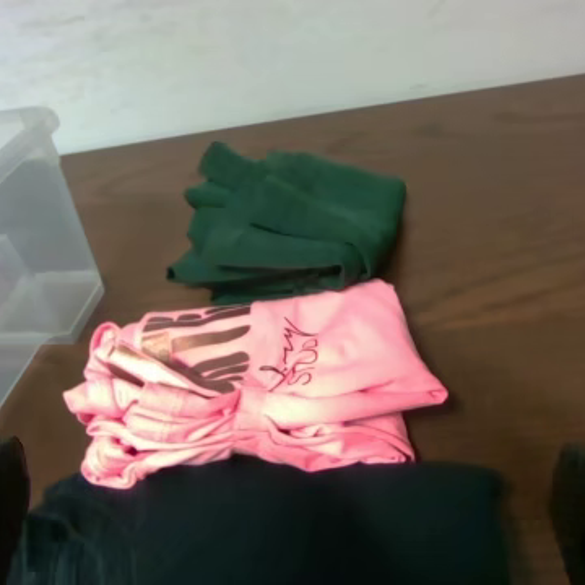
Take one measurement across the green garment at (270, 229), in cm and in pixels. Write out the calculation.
True size ≈ 13.1 cm
Edges: (195, 212), (386, 257)
Size in pixels = √((386 − 195)² + (257 − 212)²) = 196 px
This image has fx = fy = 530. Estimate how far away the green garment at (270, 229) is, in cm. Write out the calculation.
Depth = focal length × true size ÷ size in pixels = 530 × 13.1 ÷ 196 = 35.4 cm
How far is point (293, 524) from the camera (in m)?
0.219
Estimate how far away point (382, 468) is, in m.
0.237
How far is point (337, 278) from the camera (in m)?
0.309
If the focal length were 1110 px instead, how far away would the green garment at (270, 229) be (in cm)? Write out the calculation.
Depth = focal length × true size ÷ size in pixels = 1110 × 13.1 ÷ 196 = 74.2 cm
